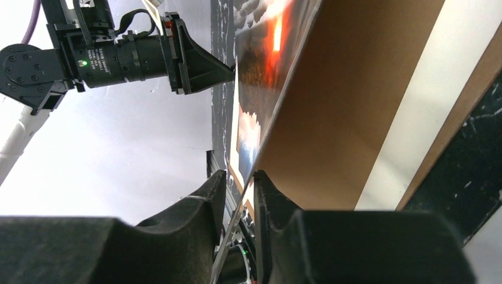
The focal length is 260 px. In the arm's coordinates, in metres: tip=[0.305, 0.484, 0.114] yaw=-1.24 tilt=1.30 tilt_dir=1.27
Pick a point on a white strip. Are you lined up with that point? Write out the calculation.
White strip: at (467, 23)
Spot straight below the gripper: (358, 158)
Offset right in the image ≈ 0.054 m
Offset up in the image ≈ 0.078 m
Image right, in the arm's axes = (cos(yaw), sin(yaw)) = (cos(-1.24), sin(-1.24)) = (0.325, -0.946)
Image up, in the arm's axes = (-sin(yaw), cos(yaw)) = (0.946, 0.325)
Move = offset right × image right + offset up × image up = 0.054 × (0.325, -0.946) + 0.078 × (0.946, 0.325) = (0.091, -0.026) m
New position = tip + move = (0.305, 0.484) + (0.091, -0.026) = (0.396, 0.458) m
Length of the move = √(0.091² + (-0.026)²) = 0.095 m
Lined up (within 0.02 m)? 0.095 ≥ 0.02, so no
